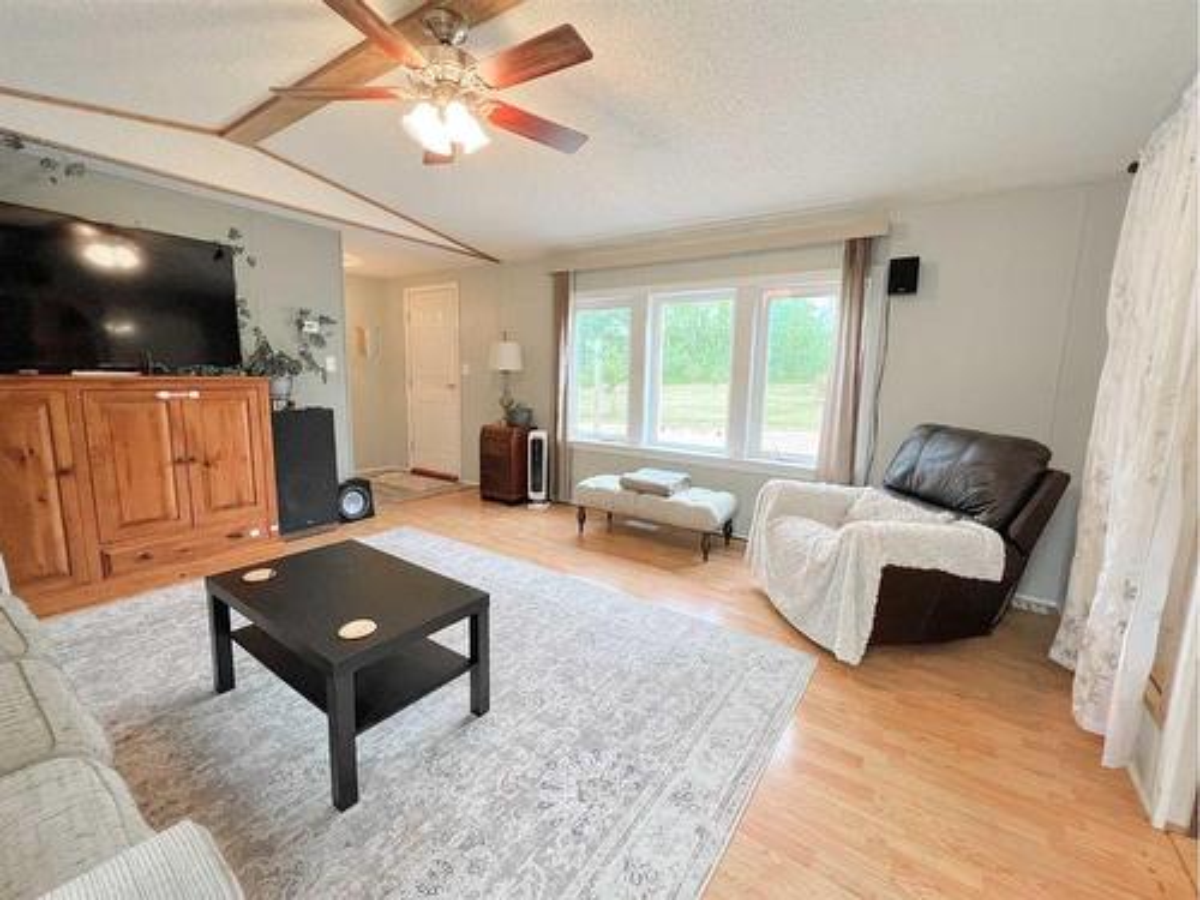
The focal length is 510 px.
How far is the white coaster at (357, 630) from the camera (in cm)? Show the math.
Opposite edges: (337, 634), (377, 625)
Physical size ≈ 12.0 cm
Apparent size = sqrt((377 - 337)^2 + (634 - 625)^2) = 41 px
Distance from the camera = focal length * physical size / apparent size = 510 * 12.0 / 41 = 149.3 cm
